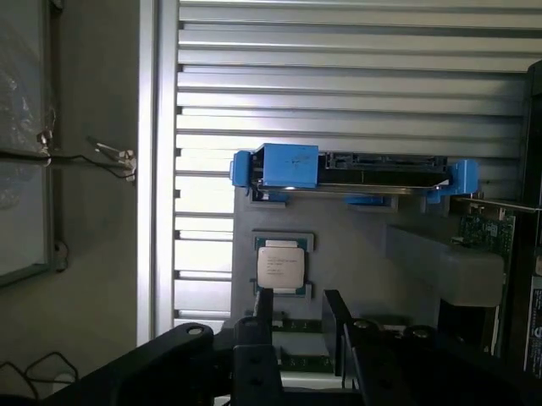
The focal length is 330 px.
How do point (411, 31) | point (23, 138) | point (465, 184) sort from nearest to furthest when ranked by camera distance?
point (465, 184), point (411, 31), point (23, 138)

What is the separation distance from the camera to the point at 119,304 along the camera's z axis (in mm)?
1169

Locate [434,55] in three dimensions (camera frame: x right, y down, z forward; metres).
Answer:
(0.154, -0.142, 0.309)

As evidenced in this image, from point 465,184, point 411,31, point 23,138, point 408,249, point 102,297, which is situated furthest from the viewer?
point 102,297

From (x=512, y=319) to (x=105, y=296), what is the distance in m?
1.202

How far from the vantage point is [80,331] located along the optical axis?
118.3 centimetres

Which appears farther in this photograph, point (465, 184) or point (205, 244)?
point (205, 244)

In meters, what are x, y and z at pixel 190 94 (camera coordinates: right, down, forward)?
(-0.077, -0.108, 0.317)

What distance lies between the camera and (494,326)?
24.1 cm

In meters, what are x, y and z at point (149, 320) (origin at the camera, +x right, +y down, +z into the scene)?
(-0.119, 0.113, 0.327)

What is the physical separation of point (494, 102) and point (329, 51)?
0.532 ft

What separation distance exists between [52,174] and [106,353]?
2.161ft

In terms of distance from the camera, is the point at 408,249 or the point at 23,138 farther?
the point at 23,138

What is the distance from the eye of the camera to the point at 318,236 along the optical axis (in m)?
0.314

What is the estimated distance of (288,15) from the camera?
1.020 feet

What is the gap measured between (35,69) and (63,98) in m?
0.113

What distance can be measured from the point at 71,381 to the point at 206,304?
3.959ft

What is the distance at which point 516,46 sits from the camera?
306 mm

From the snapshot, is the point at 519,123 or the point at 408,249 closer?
the point at 408,249

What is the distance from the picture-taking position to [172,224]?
0.324 metres

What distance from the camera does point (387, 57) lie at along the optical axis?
0.311m

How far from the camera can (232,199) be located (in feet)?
1.053

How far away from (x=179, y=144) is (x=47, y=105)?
3.225 feet
